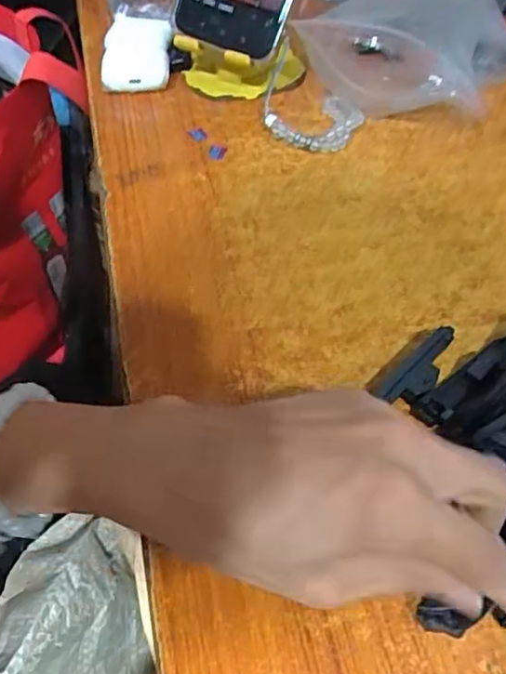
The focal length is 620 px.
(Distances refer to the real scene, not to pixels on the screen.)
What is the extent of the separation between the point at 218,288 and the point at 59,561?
16.1 centimetres

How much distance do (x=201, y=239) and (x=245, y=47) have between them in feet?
0.532

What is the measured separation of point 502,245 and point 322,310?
0.388 feet

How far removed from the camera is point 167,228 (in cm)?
36.7

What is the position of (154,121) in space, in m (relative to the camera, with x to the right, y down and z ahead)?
(-0.071, -0.155, 0.452)

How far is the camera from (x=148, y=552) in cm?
24.5

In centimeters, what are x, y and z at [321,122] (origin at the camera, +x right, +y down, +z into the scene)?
(4.7, -15.1, 45.2)

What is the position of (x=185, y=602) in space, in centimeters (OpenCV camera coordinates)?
(-2.6, 10.2, 23.1)

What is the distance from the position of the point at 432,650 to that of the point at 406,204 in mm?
261

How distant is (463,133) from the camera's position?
44.6 cm

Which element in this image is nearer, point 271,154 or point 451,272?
point 451,272

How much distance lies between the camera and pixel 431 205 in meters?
0.397

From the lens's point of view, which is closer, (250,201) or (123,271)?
(123,271)

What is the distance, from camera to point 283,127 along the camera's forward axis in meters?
0.432

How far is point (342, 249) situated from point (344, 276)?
21 millimetres

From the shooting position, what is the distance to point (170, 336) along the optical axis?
0.318 m

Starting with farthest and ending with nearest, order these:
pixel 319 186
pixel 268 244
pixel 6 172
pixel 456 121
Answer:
pixel 6 172, pixel 456 121, pixel 319 186, pixel 268 244

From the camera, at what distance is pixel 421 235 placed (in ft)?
1.239

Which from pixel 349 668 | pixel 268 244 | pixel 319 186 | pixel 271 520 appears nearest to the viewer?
pixel 271 520

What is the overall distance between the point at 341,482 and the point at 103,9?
51.6 centimetres

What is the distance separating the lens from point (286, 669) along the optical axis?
218 mm

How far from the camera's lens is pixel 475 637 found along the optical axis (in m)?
0.229
